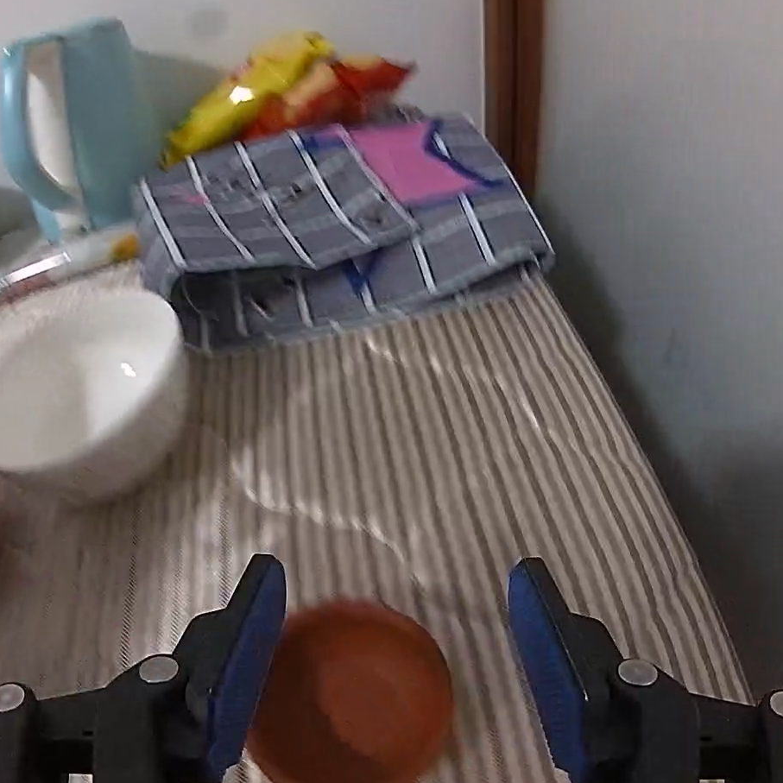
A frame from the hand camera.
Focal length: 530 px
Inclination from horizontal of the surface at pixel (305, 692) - 19 degrees
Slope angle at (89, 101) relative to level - 79 degrees
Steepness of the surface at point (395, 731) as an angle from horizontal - 16 degrees
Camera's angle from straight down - 43 degrees
